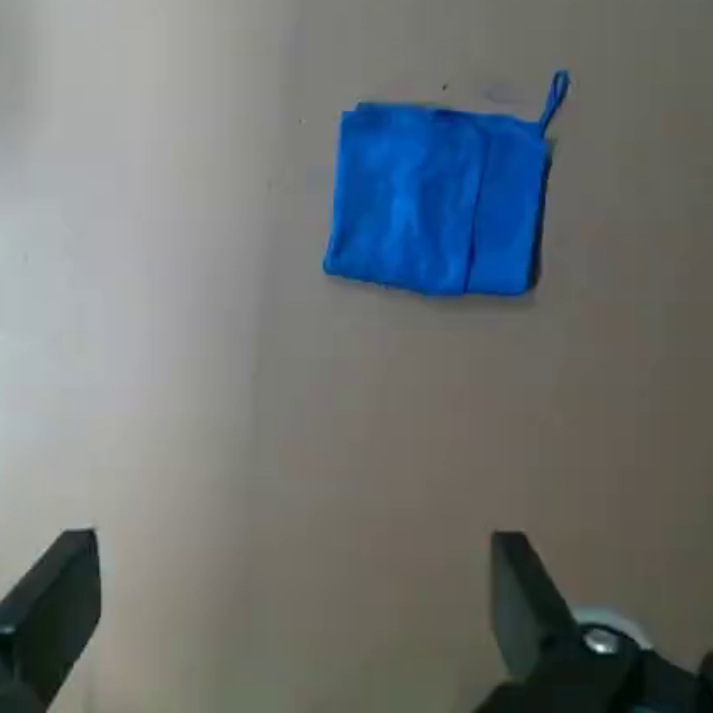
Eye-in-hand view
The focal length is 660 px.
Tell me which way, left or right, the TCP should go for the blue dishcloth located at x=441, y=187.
right

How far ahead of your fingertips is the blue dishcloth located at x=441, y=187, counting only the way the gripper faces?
0.41 meters

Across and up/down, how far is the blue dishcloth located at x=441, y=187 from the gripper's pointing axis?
0.10 meters right, 0.11 meters up

